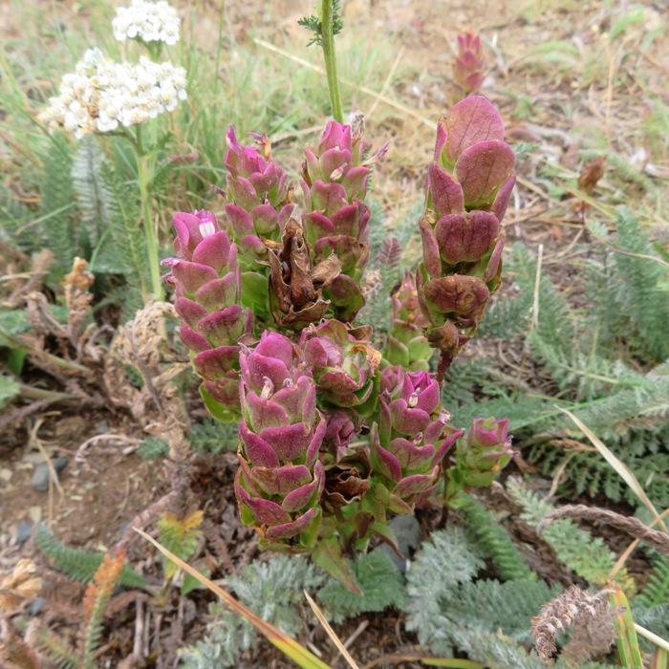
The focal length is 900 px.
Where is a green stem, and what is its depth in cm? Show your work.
Pixel: (147, 216)
Edge pixels: (138, 126), (157, 298)
Apparent span = √((157 − 138)² + (298 − 126)²) = 173 px
True span ≈ 6.8 cm
Distance = focal length × true span ÷ apparent span = 900 × 6.8 ÷ 173 = 35.4 cm
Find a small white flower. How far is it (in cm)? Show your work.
Pixel: (114, 95)
Edge pixels: (39, 116), (184, 79)
Apparent span = √((184 − 39)² + (116 − 79)²) = 150 px
True span ≈ 5.5 cm
Distance = focal length × true span ÷ apparent span = 900 × 5.5 ÷ 150 = 33.0 cm
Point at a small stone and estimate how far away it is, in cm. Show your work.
Pixel: (404, 539)
Edge pixels: (398, 568), (409, 516)
Apparent span = √((409 − 398)² + (568 − 516)²) = 53 px
True span ≈ 2.0 cm
Distance = focal length × true span ÷ apparent span = 900 × 2.0 ÷ 53 = 34.0 cm
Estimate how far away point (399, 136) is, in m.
0.528
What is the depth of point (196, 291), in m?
0.260
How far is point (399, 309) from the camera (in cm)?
31.5
